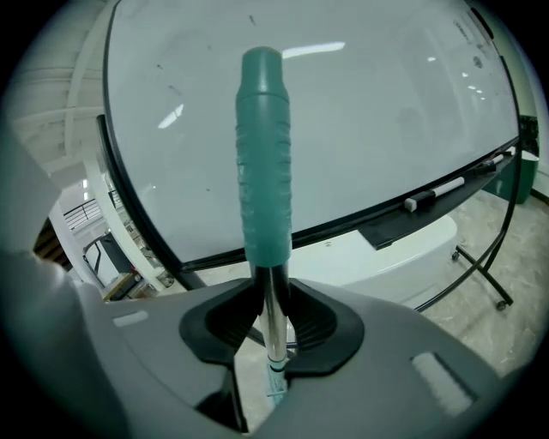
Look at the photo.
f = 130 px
(1) Need depth of the surface at (207, 257) from the camera. Round it.
Solution: 6 inches.
(2) The surface at (185, 141) is how far from the camera? Round it.
Solution: 4 inches.
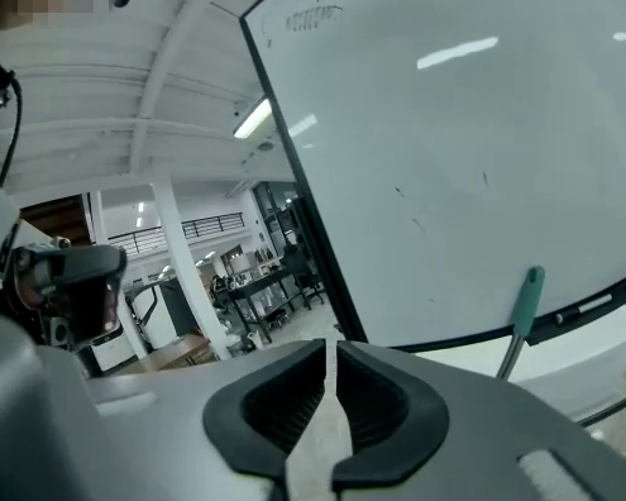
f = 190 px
(3) Need depth of the surface at (286, 299) from the camera. Round it.
Solution: 117 inches.
(4) The surface at (218, 144) is how far from the camera? Round it.
Solution: 96 inches.
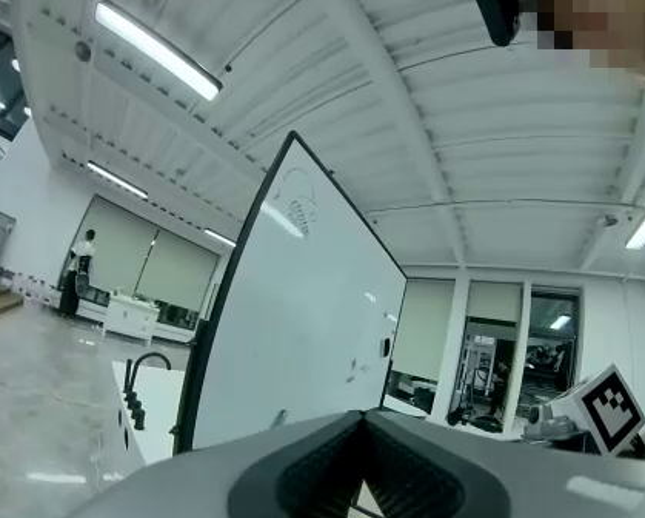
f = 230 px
(5) Need depth of the surface at (245, 433) from the camera. Round it.
Solution: 20 inches.
(6) The surface at (237, 267) is how far from the camera? Round it.
Solution: 22 inches.
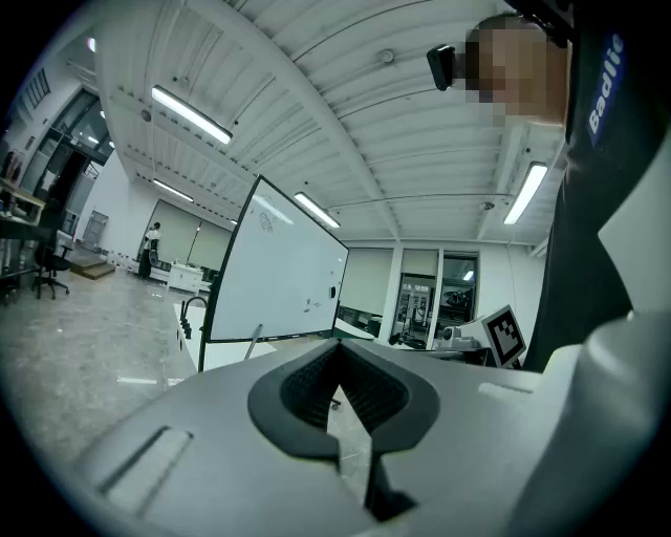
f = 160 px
(7) Need depth of the surface at (466, 213) from the camera. Round it.
Solution: 86 inches.
(8) The surface at (456, 274) is how far from the camera? Round it.
Solution: 117 inches.
